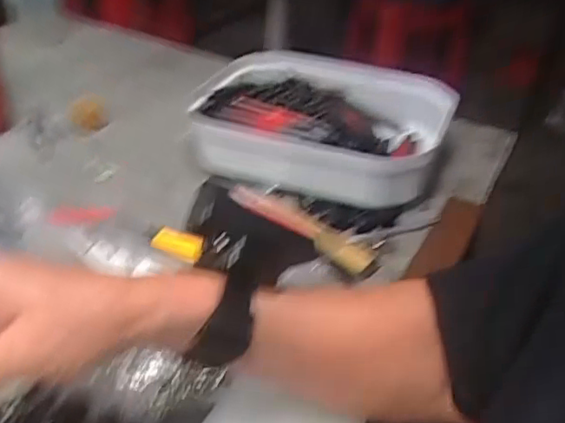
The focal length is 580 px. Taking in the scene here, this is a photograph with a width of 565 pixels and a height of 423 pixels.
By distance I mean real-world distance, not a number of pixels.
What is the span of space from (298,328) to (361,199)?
0.274 metres

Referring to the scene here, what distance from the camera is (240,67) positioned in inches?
28.27

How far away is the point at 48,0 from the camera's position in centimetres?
92.3

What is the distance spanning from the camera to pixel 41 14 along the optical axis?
0.923 metres

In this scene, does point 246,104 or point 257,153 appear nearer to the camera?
point 257,153

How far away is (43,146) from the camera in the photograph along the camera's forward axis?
0.697m

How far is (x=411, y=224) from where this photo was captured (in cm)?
57.4

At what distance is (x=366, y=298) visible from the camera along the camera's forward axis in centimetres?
33.9

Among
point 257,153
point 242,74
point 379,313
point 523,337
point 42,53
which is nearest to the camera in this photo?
point 523,337

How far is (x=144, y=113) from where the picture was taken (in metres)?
0.663

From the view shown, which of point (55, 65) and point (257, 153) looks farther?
point (55, 65)

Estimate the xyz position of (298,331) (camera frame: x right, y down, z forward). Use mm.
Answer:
(9, 66, 319)

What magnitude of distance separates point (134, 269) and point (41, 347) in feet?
0.840

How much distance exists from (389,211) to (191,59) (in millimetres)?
590

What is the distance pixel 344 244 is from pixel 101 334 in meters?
0.300

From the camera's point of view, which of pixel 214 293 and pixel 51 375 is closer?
pixel 51 375

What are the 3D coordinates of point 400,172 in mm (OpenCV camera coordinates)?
(111, -36, 542)

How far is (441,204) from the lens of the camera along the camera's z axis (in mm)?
603

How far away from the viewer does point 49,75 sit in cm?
94.1

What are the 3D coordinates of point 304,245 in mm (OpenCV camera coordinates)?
(12, 19, 326)

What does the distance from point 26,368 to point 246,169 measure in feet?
1.233

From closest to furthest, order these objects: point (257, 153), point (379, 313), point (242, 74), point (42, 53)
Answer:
point (379, 313) < point (257, 153) < point (242, 74) < point (42, 53)
